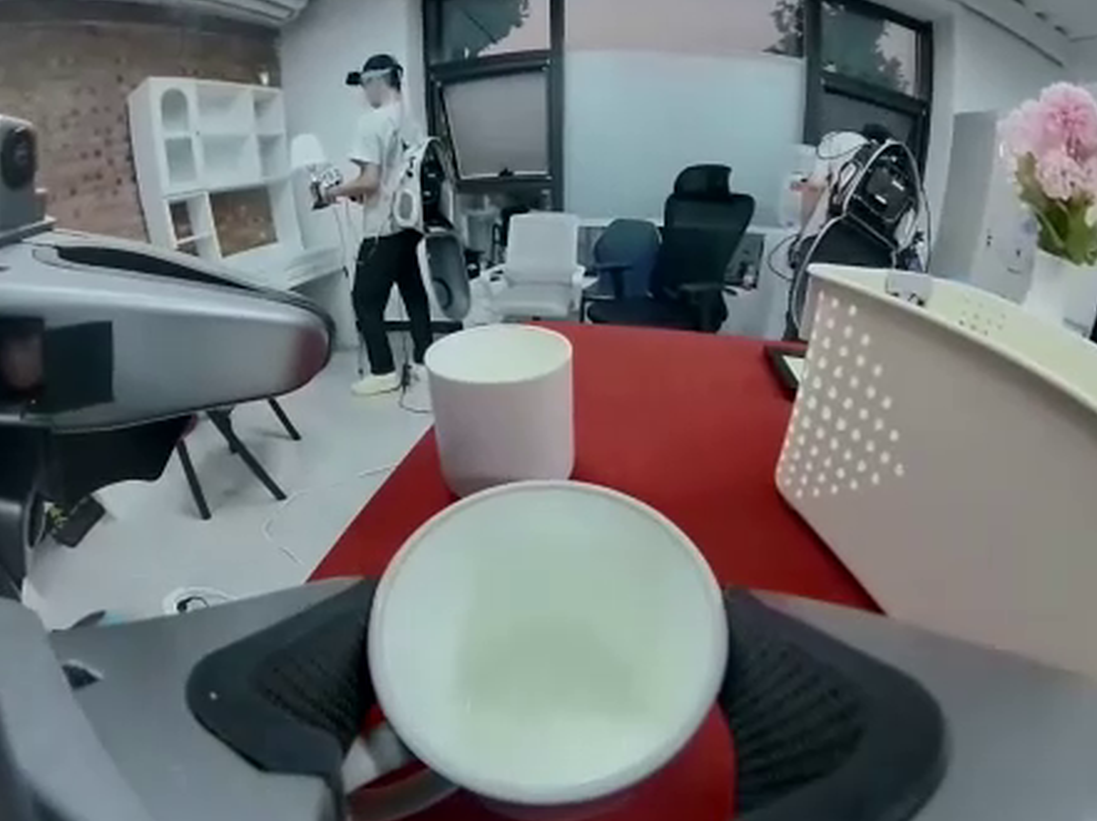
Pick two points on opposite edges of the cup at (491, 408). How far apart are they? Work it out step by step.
Physical size ≈ 7.4 cm
Edges: (432, 416), (571, 399)
Apparent size = √((571 - 432)² + (416 - 399)²) = 140 px
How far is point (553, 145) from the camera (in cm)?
224.8
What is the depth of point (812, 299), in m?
0.17
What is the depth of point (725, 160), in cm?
211.1
